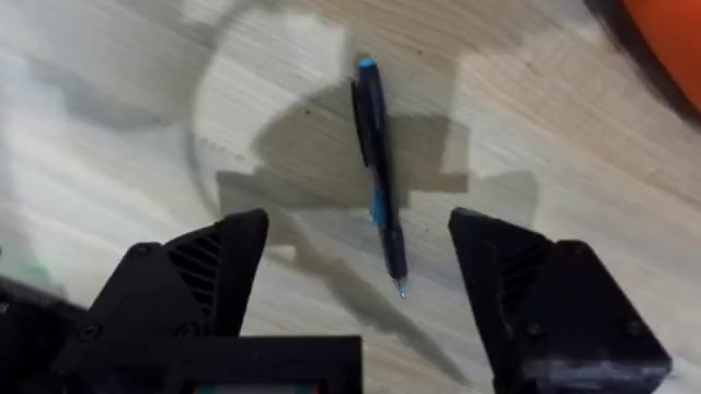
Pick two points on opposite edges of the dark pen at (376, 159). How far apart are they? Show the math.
Physical size ≈ 13.1 cm
Edges: (362, 58), (393, 279)
Apparent size = √((393 - 362)² + (279 - 58)²) = 223 px
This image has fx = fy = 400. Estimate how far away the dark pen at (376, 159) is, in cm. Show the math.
Depth = focal length · physical size / apparent size = 400 · 13.1 / 223 = 23.5 cm
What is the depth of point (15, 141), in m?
0.227
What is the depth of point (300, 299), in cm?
26.5
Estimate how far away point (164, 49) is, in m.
0.206
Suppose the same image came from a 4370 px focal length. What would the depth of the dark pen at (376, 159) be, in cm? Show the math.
Depth = focal length · physical size / apparent size = 4370 · 13.1 / 223 = 256.7 cm
